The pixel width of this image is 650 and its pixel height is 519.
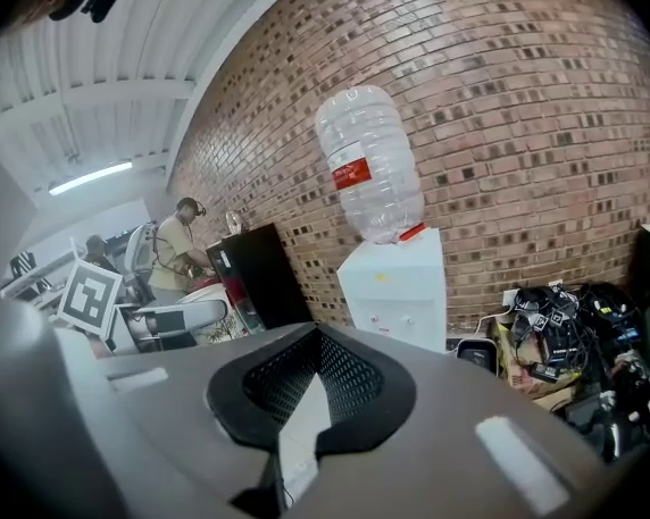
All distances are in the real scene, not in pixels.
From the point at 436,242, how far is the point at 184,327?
0.56 meters

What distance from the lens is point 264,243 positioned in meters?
1.08

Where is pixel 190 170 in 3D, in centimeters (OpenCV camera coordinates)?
(-165.8, -106.7, 161.1)

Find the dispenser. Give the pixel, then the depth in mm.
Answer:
[407,289], 421 mm

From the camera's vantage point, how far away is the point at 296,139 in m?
0.81

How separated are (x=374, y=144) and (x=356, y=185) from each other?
109mm

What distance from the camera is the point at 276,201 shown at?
1090 millimetres

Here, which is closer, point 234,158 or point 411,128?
point 411,128

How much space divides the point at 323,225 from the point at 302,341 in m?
0.92

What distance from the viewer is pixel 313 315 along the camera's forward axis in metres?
1.45

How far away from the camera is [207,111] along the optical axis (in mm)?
1055

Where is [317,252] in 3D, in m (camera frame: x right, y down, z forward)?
(-0.048, -0.044, 1.103)

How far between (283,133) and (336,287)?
1.03 metres

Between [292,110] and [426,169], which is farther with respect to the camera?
[292,110]

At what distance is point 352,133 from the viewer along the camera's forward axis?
0.35 metres

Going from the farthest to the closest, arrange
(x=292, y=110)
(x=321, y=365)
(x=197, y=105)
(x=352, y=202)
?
(x=197, y=105)
(x=292, y=110)
(x=352, y=202)
(x=321, y=365)

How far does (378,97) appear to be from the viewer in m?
0.31

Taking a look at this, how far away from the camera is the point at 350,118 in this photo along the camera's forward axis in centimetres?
33.3
